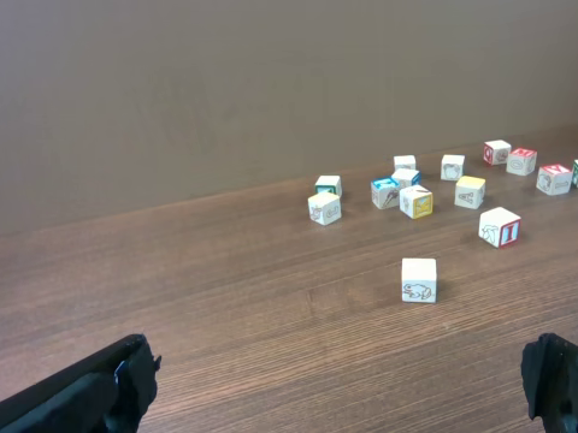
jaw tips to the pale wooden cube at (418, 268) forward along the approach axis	9.1in.
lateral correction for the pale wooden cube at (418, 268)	Right.
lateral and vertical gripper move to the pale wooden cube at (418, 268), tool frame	2.6in right, 5.0in down.
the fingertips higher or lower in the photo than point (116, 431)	Higher.
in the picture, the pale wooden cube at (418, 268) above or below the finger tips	Above.
